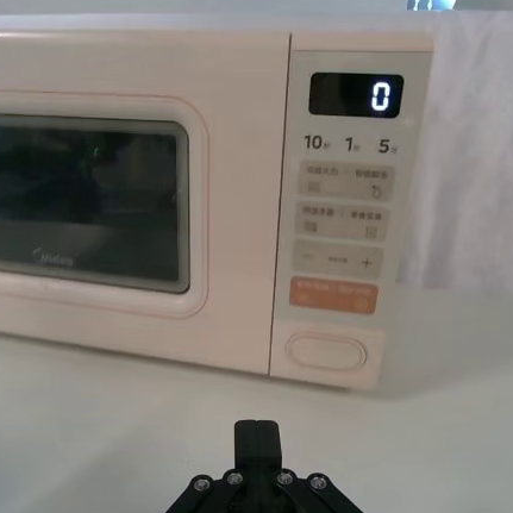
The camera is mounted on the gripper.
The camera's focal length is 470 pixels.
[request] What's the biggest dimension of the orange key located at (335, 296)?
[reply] 2.2 inches
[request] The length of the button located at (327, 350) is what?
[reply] 2.2 inches
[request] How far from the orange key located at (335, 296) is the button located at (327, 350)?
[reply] 1.7 inches
